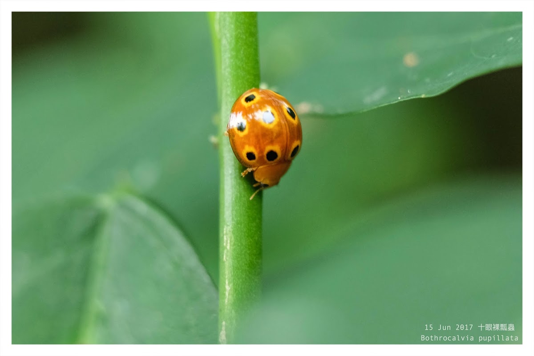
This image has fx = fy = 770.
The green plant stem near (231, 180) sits 4 centimetres from the camera.
